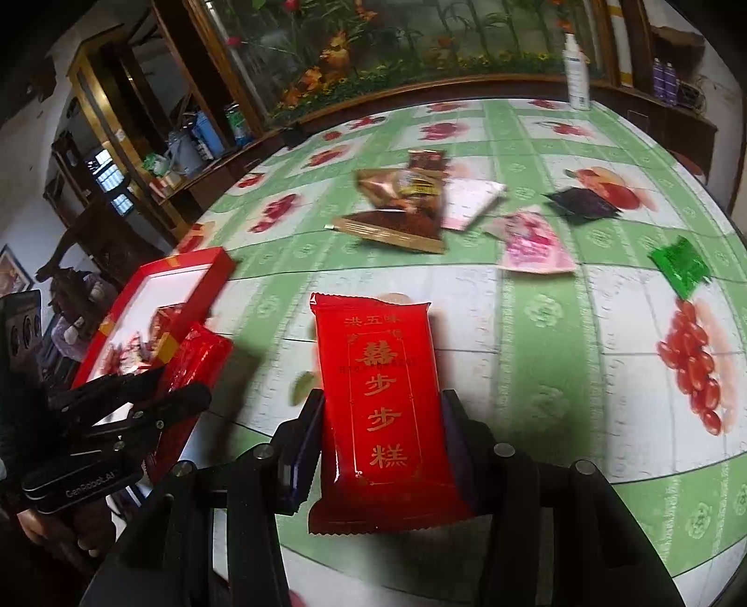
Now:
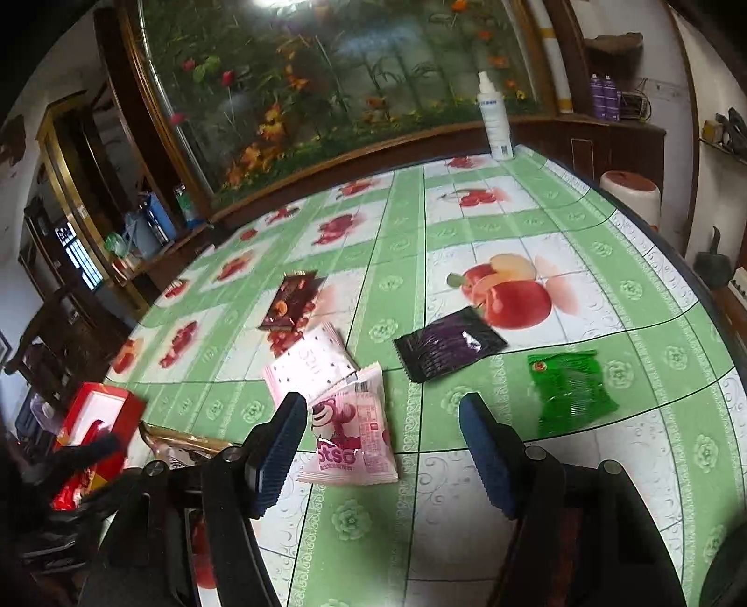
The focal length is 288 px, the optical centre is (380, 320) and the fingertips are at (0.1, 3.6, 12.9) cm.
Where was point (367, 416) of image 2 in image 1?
[547, 228]
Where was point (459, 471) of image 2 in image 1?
[614, 277]
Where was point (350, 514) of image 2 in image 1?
[542, 306]
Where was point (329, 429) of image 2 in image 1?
[524, 230]
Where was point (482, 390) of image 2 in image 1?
[611, 235]
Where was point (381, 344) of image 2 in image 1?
[526, 200]
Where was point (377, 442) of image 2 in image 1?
[559, 245]
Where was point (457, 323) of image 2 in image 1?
[588, 193]
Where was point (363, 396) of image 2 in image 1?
[539, 218]
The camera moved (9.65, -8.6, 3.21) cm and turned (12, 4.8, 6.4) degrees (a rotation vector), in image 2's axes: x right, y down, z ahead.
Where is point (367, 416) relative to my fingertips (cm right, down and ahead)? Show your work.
In image 1: (547, 228)
Lens distortion: too large to triangulate
Estimated depth: about 14.4 cm
Right of the camera: about -0.7 cm
Down from the camera: about 5.0 cm
From the fingertips = (right, down, depth) - fingertips = (-0.7, 5.0, 14.4) - (0.1, 3.6, 12.9) = (-0.8, 1.4, 1.5) cm
Between the fingers? maybe
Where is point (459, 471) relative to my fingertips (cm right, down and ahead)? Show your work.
In image 1: (614, 277)
Lens distortion: too large to triangulate
Estimated depth: about 12.3 cm
Right of the camera: about 3.9 cm
Down from the camera: about 7.4 cm
From the fingertips = (right, down, depth) - fingertips = (3.9, 7.4, 12.3) - (0.1, 3.6, 12.9) = (3.8, 3.8, -0.6) cm
Between the fingers? no
